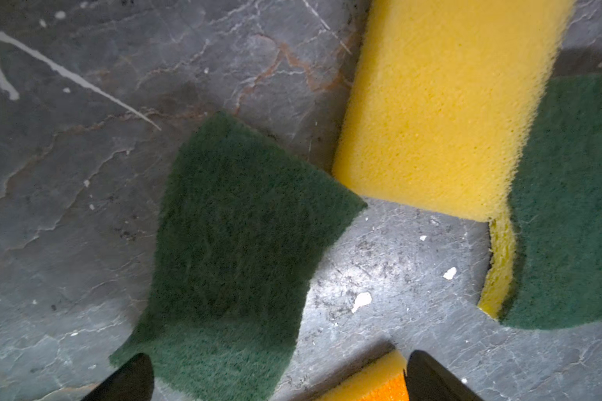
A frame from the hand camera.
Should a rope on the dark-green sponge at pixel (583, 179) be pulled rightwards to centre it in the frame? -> no
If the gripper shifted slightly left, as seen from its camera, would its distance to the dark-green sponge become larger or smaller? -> larger
